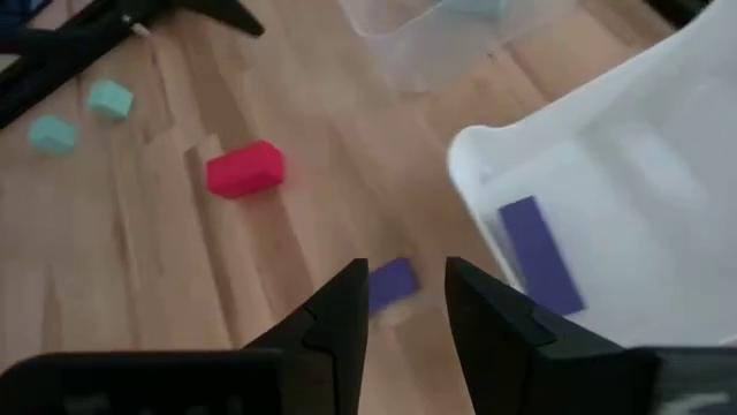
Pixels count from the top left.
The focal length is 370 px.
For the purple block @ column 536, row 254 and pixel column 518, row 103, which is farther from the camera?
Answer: Pixel column 518, row 103 is the farther one.
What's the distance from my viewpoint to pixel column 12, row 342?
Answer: 38.4 cm or so.
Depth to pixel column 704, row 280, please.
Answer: I'd estimate 21.3 cm.
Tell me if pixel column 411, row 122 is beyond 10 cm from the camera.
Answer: yes
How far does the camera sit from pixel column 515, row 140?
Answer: Close to 23.3 cm.
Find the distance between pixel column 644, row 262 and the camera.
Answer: Somewhere near 22.4 cm.
